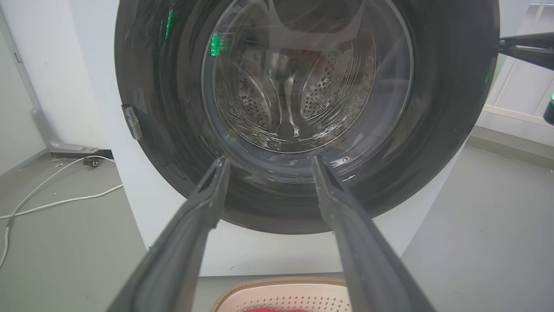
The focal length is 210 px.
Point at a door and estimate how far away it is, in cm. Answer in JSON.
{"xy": [151, 108], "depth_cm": 28.0}
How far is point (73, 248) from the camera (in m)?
0.598
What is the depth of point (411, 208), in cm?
44.6
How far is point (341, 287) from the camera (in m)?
0.404
